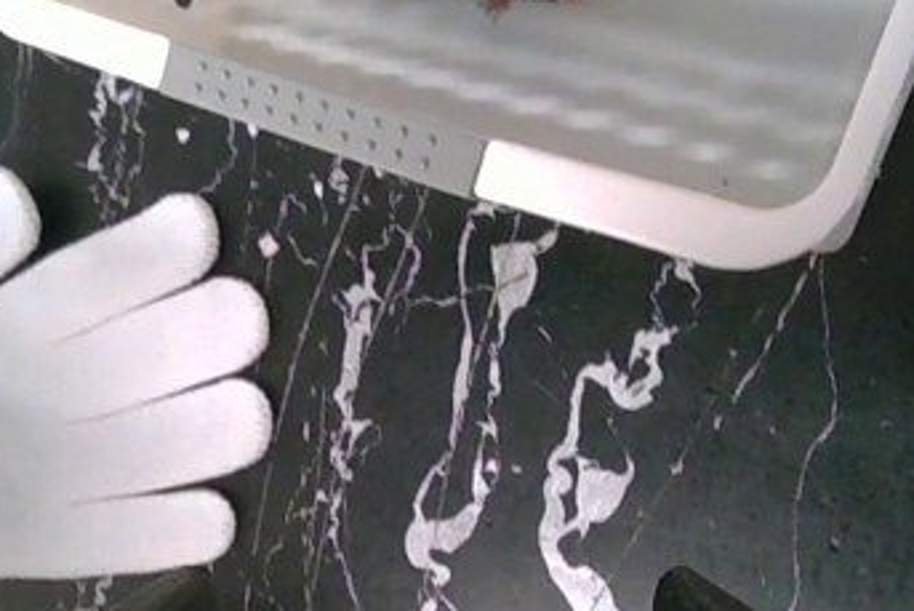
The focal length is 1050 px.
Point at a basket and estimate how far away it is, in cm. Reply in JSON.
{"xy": [696, 108], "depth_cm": 25.4}
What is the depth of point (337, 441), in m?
0.305
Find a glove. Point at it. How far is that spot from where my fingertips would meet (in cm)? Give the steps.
Where the fingertips would meet: at (434, 589), depth: about 14.9 cm
Glove: at (14, 428), depth: about 35.0 cm
Ahead = object depth - fingertip depth = 35.0 - 14.9 = 20.1 cm
Right of the fingertips: about -14.4 cm
Down from the fingertips: about -2.7 cm
Distance = sqrt(ahead^2 + right^2 + down^2) = sqrt(20.1^2 + (-14.4)^2 + (-2.7)^2) = 24.9 cm
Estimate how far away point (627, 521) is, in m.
0.268
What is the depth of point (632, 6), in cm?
26.0
